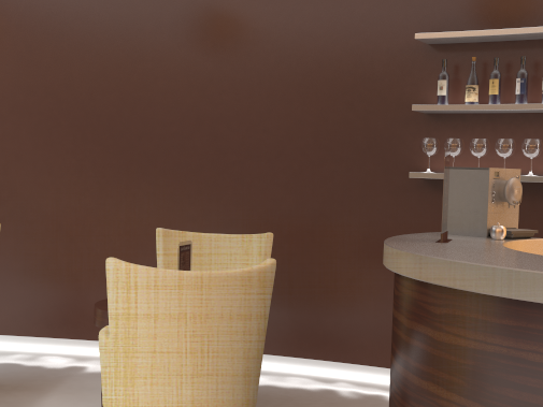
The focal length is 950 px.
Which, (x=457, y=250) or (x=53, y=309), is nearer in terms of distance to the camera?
(x=457, y=250)

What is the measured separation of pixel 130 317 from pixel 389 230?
2893mm

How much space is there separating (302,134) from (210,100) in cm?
72

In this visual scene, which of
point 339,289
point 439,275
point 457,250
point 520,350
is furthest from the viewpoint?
point 339,289

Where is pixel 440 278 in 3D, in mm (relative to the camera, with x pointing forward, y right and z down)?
(3431, 602, 270)

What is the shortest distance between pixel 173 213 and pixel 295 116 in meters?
1.12

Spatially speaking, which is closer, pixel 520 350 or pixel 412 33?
pixel 520 350

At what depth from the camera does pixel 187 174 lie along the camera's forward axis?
679 centimetres

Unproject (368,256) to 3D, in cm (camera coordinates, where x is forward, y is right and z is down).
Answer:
(641, 65, 35)

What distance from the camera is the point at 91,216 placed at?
6919mm

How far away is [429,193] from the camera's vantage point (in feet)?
20.4

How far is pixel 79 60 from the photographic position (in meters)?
6.90

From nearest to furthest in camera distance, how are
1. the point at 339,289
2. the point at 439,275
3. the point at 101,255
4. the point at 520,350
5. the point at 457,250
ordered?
the point at 520,350
the point at 439,275
the point at 457,250
the point at 339,289
the point at 101,255

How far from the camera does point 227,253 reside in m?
5.95

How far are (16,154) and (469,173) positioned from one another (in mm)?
3625

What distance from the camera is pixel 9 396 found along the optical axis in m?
5.59

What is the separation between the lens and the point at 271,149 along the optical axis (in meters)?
6.63

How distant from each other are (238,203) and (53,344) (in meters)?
1.80

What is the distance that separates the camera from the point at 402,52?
6.29 m

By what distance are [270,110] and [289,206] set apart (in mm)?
685

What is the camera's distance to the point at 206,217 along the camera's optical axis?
6765 millimetres

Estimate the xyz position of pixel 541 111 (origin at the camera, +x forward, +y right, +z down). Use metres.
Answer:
(5.72, 1.60, -0.55)

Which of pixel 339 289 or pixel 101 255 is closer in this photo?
pixel 339 289
